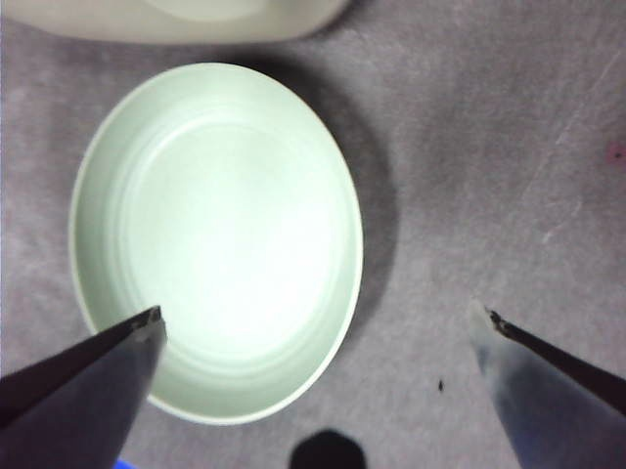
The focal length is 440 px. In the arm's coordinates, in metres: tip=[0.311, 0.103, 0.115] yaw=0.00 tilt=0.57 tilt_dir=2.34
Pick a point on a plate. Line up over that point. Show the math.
Plate: at (210, 240)
Going straight down, the gripper lands at: (398, 289)
Offset right in the image ≈ -0.114 m
Offset up in the image ≈ 0.023 m
Image right, in the arm's axes = (cos(yaw), sin(yaw)) = (cos(0.00), sin(0.00)) = (1.000, 0.000)
Image up, in the arm's axes = (-sin(yaw), cos(yaw)) = (0.000, 1.000)
Move = offset right × image right + offset up × image up = -0.114 × (1.000, 0.000) + 0.023 × (0.000, 1.000) = (-0.114, 0.023) m
Target = tip + move = (0.311, 0.103) + (-0.114, 0.023) = (0.197, 0.126) m
Length of the move = √((-0.114)² + 0.023²) = 0.116 m
Lined up to begin with (within 0.02 m)? 0.116 ≥ 0.02, so no
